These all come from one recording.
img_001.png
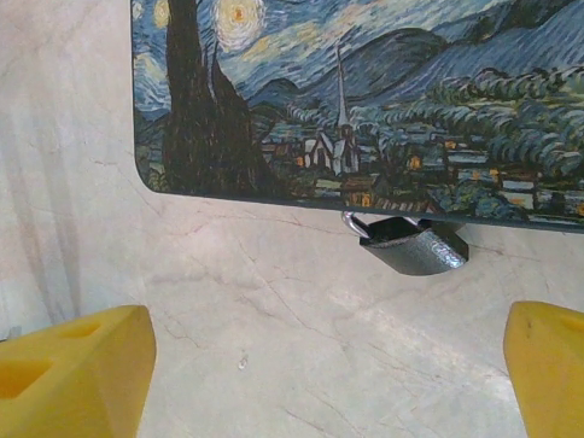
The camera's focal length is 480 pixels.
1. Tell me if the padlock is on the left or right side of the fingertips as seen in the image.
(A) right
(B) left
A
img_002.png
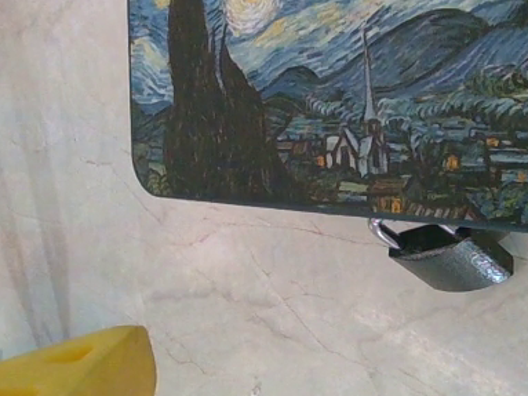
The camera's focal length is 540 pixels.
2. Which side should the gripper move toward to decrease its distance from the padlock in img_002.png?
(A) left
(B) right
B
